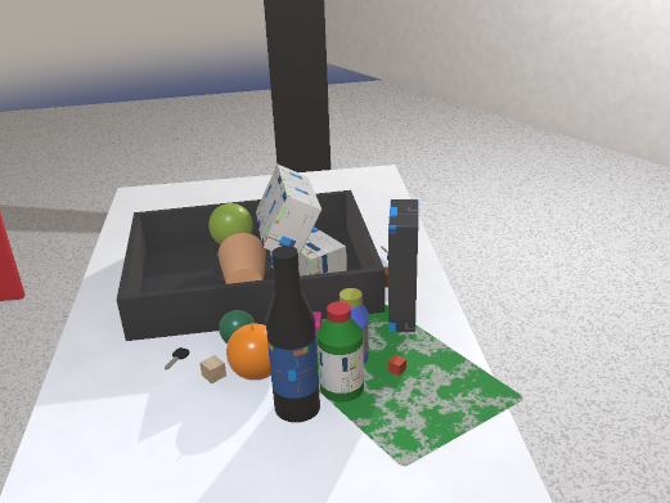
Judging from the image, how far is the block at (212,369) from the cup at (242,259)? 220 mm
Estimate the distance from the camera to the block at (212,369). 968 mm
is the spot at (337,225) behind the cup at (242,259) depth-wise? yes
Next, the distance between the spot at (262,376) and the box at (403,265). 249 mm
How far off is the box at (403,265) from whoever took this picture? 1016 mm
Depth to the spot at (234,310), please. 1042 mm
